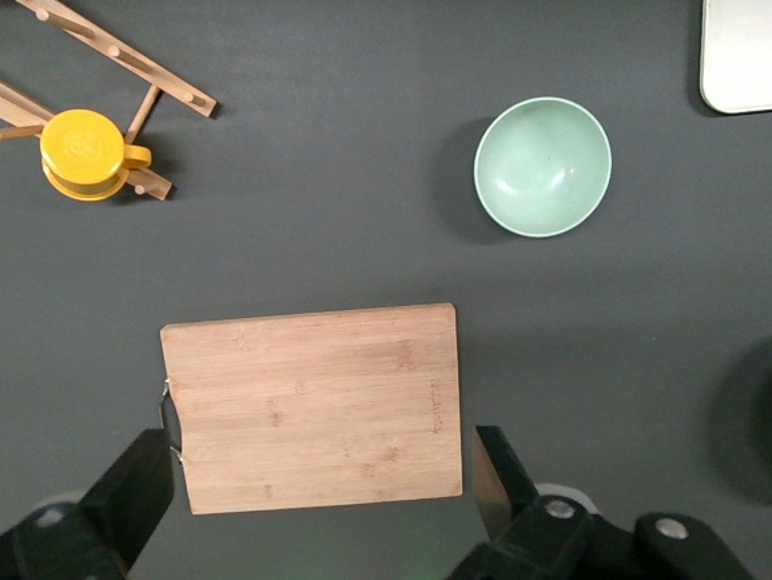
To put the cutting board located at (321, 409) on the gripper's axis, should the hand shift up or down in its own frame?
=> down
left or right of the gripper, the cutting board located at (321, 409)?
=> left
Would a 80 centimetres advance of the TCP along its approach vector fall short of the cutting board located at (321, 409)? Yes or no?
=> no
